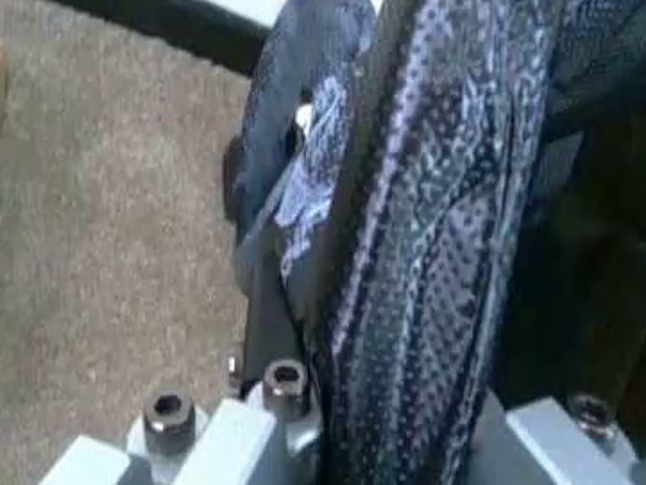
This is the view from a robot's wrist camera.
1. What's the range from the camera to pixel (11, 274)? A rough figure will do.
The camera is 40 centimetres from pixel (11, 274).
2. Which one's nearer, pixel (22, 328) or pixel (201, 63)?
Closer: pixel (22, 328)
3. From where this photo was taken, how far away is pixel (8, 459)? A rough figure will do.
Somewhere near 37 centimetres.
